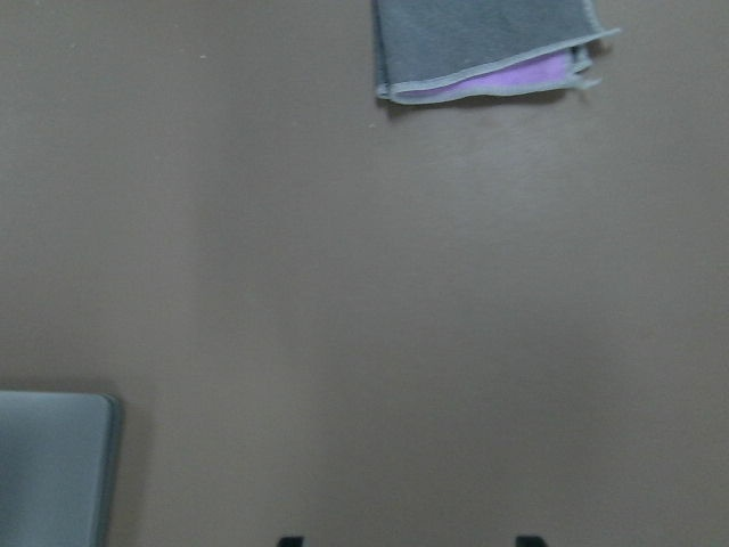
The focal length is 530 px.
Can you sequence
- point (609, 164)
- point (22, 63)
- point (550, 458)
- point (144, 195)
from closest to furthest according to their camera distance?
point (550, 458) < point (609, 164) < point (144, 195) < point (22, 63)

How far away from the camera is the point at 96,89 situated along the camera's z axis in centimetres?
35.7

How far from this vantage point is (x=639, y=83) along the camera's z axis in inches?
11.87

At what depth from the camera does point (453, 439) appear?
27.4 cm

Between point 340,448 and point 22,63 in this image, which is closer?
point 340,448

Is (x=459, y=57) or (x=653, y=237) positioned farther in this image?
(x=459, y=57)

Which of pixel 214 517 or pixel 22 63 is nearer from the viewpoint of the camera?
pixel 214 517

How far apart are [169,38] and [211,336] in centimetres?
20.8

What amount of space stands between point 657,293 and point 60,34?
42.1 cm

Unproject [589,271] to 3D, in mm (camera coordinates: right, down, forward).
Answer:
(120, 0, 283)

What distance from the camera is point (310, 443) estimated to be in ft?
0.932

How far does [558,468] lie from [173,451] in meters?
0.206

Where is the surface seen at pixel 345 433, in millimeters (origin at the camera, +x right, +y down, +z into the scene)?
(-11, 87, 283)

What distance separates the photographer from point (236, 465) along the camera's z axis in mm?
287

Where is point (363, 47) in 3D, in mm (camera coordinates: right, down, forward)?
(-1, -142, 334)

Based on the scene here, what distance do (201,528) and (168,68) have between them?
0.285m

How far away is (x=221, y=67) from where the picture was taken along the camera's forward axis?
346 mm

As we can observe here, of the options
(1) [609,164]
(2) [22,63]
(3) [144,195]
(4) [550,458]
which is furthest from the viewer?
(2) [22,63]

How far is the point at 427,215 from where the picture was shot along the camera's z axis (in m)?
0.303

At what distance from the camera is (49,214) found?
0.340 metres

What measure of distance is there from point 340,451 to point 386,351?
5.9 cm

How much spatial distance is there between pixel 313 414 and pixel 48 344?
0.561ft

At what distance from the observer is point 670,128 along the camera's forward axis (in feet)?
0.962
